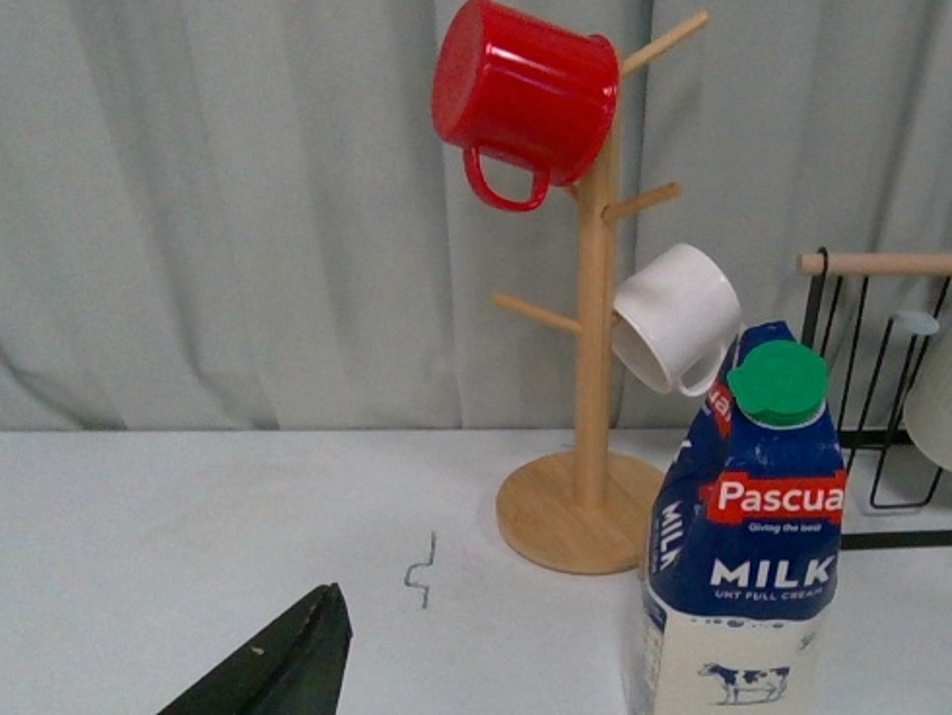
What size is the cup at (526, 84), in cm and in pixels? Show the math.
True span ≈ 8.5 cm
Opposite edges: (488, 203), (547, 21)
Apparent span = sqrt((547 - 488)^2 + (203 - 21)^2) = 191 px
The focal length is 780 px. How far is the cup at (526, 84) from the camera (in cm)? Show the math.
Depth = focal length * true span / apparent span = 780 * 8.5 / 191 = 34.7 cm
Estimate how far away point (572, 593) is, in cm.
47.1
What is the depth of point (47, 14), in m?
0.427
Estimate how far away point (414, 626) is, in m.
0.447
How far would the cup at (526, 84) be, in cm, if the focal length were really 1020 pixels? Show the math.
Depth = focal length * true span / apparent span = 1020 * 8.5 / 191 = 45.4 cm
